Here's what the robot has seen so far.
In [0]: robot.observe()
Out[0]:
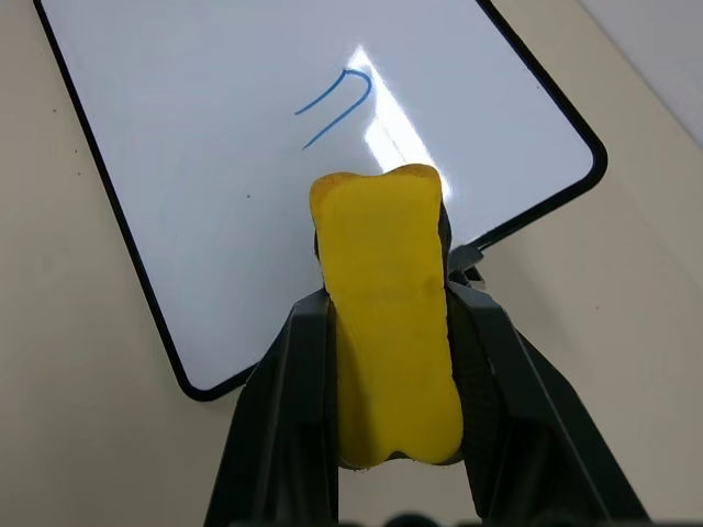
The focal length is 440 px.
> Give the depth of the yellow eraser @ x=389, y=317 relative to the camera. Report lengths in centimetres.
The camera sees the yellow eraser @ x=389, y=317 at a depth of 8.3 cm.
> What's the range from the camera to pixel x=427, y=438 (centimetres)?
The distance from the camera to pixel x=427, y=438 comes out to 7.7 cm.
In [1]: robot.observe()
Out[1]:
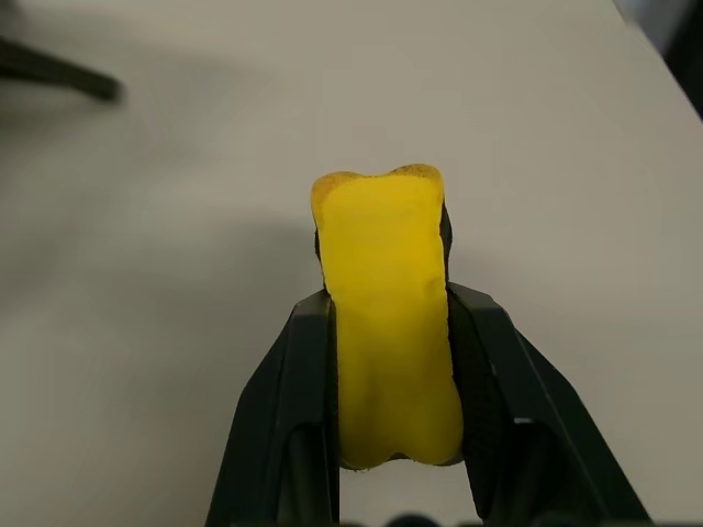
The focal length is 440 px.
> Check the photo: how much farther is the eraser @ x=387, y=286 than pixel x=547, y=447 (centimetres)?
The range offset of the eraser @ x=387, y=286 beyond pixel x=547, y=447 is 2.5 cm.
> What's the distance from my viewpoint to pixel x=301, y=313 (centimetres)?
Pixel x=301, y=313 appears at a camera distance of 8.0 cm.
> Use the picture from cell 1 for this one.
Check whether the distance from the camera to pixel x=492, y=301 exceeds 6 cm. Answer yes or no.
yes
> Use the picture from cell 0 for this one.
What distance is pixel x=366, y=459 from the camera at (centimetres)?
Measured from the camera, pixel x=366, y=459 is 7.8 cm away.
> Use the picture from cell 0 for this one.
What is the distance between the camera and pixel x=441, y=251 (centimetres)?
The estimated depth of pixel x=441, y=251 from the camera is 8.9 cm.
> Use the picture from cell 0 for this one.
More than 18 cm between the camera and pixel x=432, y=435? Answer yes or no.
no
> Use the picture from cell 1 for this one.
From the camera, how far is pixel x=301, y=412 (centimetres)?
Measured from the camera, pixel x=301, y=412 is 6.2 cm away.
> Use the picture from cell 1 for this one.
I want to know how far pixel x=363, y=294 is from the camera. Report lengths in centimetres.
The camera is separated from pixel x=363, y=294 by 8.7 cm.
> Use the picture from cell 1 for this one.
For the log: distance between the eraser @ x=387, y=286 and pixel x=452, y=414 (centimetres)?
Going straight from the eraser @ x=387, y=286 to pixel x=452, y=414 covers 2.7 cm.
